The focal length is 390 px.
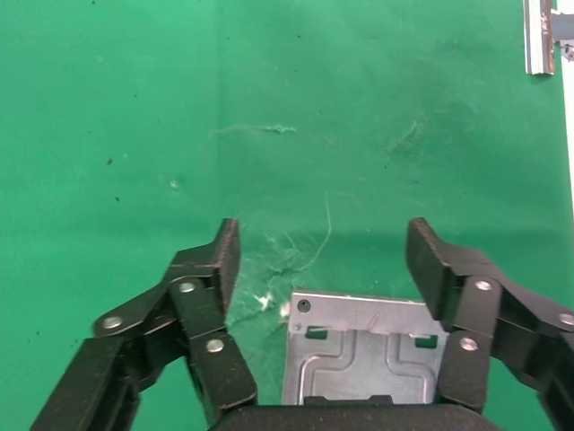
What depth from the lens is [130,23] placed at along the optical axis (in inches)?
10.39

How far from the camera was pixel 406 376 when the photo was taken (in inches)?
9.00

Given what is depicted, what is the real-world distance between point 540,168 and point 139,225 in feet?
0.85

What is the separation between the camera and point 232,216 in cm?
25.0

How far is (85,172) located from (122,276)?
7.0 cm

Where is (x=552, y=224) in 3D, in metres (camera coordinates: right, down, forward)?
(0.170, 0.006, 0.242)

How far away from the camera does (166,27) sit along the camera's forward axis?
26.4 centimetres

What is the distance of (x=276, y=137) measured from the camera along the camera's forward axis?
0.831 feet

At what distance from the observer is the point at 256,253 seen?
0.809ft

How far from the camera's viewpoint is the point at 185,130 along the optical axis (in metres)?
0.26

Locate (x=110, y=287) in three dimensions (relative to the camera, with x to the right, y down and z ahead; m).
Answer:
(-0.110, 0.045, 0.249)

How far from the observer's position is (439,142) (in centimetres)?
24.9

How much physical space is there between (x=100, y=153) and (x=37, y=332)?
118mm

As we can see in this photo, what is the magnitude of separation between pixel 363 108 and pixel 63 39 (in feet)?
0.67

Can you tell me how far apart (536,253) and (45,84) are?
1.103 feet

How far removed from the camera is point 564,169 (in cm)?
24.4

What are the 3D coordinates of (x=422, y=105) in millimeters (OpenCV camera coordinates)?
(89, -71, 251)

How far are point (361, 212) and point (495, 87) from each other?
0.12 meters
